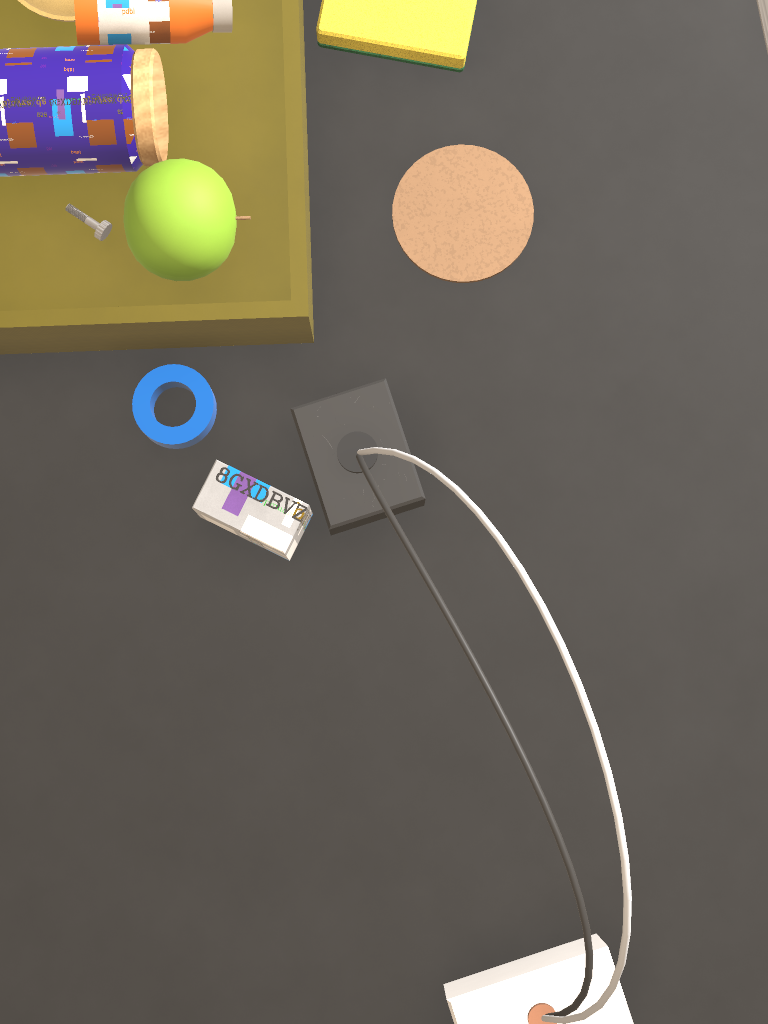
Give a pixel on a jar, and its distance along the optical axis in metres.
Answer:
(81,110), 1.041 metres

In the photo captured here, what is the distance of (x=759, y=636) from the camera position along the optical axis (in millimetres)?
1080

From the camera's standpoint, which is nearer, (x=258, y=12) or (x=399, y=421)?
(x=399, y=421)

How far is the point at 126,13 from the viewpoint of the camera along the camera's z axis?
1.04 m

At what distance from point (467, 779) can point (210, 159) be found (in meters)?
0.47

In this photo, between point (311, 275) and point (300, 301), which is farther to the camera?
point (311, 275)

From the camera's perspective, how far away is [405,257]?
3.658 ft

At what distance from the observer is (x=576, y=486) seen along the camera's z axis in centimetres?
109.4

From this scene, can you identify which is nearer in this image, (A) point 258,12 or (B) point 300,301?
(B) point 300,301

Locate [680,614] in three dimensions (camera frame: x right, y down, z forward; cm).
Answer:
(20.5, 7.1, 108.2)

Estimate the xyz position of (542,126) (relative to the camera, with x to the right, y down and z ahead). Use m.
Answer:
(0.114, -0.278, 1.127)

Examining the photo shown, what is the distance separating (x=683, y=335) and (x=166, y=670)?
43.3 centimetres

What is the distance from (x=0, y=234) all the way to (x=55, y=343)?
10.0cm

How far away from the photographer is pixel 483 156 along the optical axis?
1.12m

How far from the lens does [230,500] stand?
40.96 inches

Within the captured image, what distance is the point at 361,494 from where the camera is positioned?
1054 mm

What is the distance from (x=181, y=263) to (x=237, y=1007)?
0.50m

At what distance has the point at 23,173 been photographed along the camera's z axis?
1.08 m
